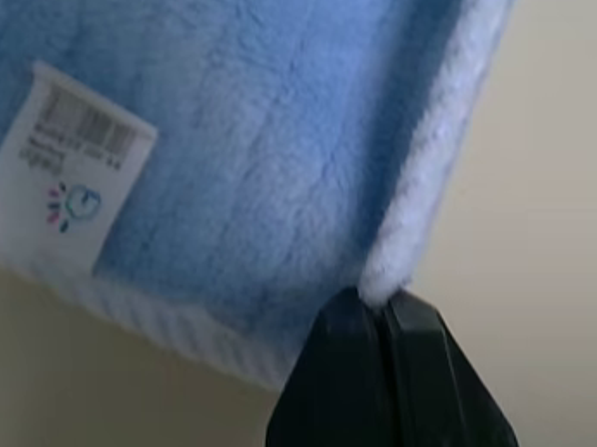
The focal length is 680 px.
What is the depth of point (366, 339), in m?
0.10
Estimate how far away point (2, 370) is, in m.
0.13
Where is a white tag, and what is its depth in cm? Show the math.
Pixel: (68, 169)
Opposite edges: (20, 256), (99, 95)
Size in pixels = sqrt((99 - 20)^2 + (256 - 95)^2) = 179 px
Actual size: about 3.0 cm
Depth = focal length * actual size / size in pixels = 680 * 3.0 / 179 = 11.4 cm
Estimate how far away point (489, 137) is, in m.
0.14
